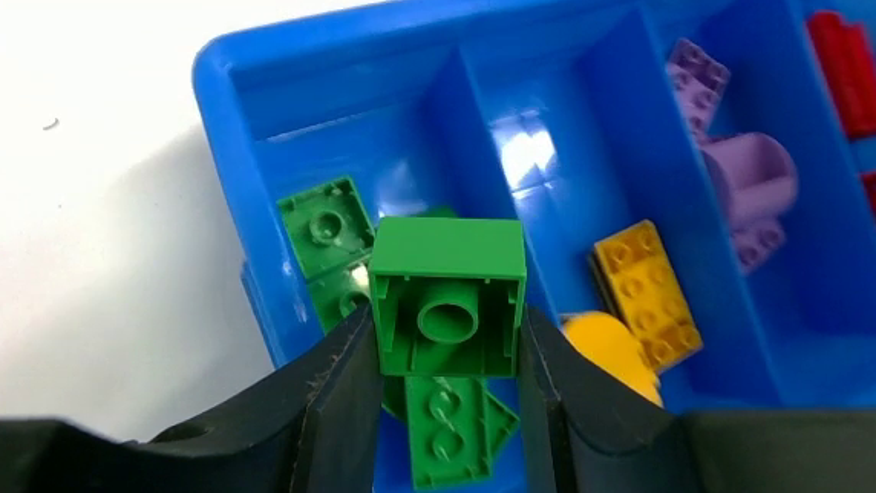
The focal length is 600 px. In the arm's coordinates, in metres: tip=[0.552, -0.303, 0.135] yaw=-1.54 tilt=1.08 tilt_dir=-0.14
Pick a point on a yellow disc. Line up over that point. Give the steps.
Yellow disc: pixel (596, 333)
Where the gripper would land: (450, 317)
Gap right in the image ≈ 0.082 m
Gap up in the image ≈ -0.002 m
Image right, in the arm's axes = (cos(yaw), sin(yaw)) = (cos(-1.54), sin(-1.54)) = (0.031, -1.000)
Image up, in the arm's axes = (-sin(yaw), cos(yaw)) = (1.000, 0.031)
Move = gap right × image right + gap up × image up = 0.082 × (0.031, -1.000) + (-0.002) × (1.000, 0.031) = (0.001, -0.082) m
Goal = tip + move = (0.552, -0.303) + (0.001, -0.082) = (0.553, -0.385) m
Distance to move = √(0.001² + (-0.082)²) = 0.082 m
Lined up before moving (within 0.02 m)? 0.082 ≥ 0.02, so no
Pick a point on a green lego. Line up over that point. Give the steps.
Green lego: pixel (446, 276)
Where the gripper would land: (450, 317)
Gap right in the image ≈ -0.009 m
Gap up in the image ≈ 0.006 m
Image right, in the arm's axes = (cos(yaw), sin(yaw)) = (cos(-1.54), sin(-1.54)) = (0.031, -1.000)
Image up, in the arm's axes = (-sin(yaw), cos(yaw)) = (1.000, 0.031)
Move = gap right × image right + gap up × image up = -0.009 × (0.031, -1.000) + 0.006 × (1.000, 0.031) = (0.006, 0.009) m
Goal = tip + move = (0.552, -0.303) + (0.006, 0.009) = (0.558, -0.294) m
Distance to move = √(0.006² + 0.009²) = 0.011 m
Lined up before moving (within 0.02 m)? 0.011 < 0.02, so yes
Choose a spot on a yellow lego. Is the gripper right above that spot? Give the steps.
Yellow lego: pixel (633, 268)
Where the gripper would land: (450, 317)
Gap right in the image ≈ 0.109 m
Gap up in the image ≈ 0.028 m
Image right, in the arm's axes = (cos(yaw), sin(yaw)) = (cos(-1.54), sin(-1.54)) = (0.031, -1.000)
Image up, in the arm's axes = (-sin(yaw), cos(yaw)) = (1.000, 0.031)
Move = gap right × image right + gap up × image up = 0.109 × (0.031, -1.000) + 0.028 × (1.000, 0.031) = (0.031, -0.108) m
Goal = tip + move = (0.552, -0.303) + (0.031, -0.108) = (0.583, -0.411) m
Distance to move = √(0.031² + (-0.108)²) = 0.112 m
Lined up (within 0.02 m)? 0.112 ≥ 0.02, so no
